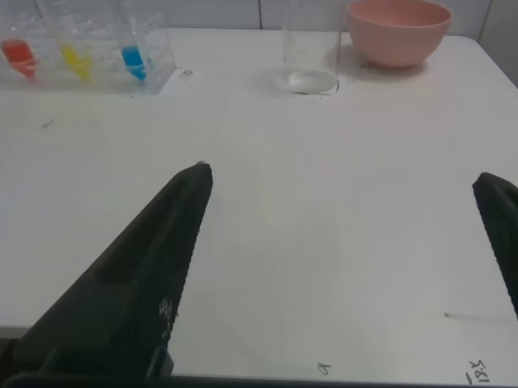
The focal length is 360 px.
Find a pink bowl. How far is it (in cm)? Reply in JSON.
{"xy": [397, 27], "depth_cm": 44.9}
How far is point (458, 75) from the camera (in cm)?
51.7
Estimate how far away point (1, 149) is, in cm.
36.6
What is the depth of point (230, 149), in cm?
37.1
